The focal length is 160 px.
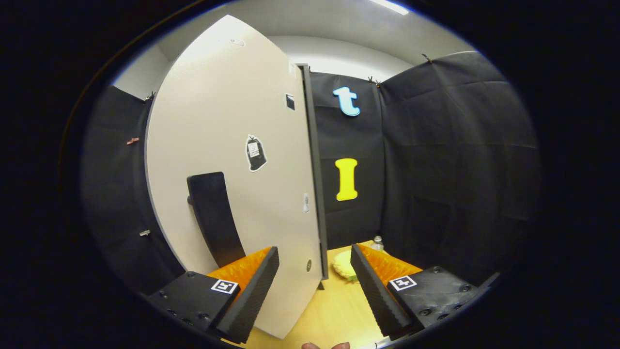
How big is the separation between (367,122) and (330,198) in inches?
22.07

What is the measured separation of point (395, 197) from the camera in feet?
2.86

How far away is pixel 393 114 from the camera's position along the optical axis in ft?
2.64

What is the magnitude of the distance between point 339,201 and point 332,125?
19.55 inches

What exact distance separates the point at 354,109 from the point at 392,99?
0.27 m

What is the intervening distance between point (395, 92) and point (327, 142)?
581 mm

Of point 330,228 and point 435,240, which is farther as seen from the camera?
point 330,228

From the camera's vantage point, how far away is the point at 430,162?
25.14 inches

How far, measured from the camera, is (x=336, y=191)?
88.9cm

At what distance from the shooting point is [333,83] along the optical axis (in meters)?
0.79

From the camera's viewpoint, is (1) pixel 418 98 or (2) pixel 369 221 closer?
(1) pixel 418 98

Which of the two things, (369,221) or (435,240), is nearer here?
(435,240)

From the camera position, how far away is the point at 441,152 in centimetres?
56.7

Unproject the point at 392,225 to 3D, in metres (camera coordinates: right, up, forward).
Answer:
(0.512, -0.335, 0.909)

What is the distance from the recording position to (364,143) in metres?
0.86

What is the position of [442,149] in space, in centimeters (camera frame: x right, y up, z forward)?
(61.9, 17.4, 55.8)

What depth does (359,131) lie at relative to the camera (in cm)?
84.9
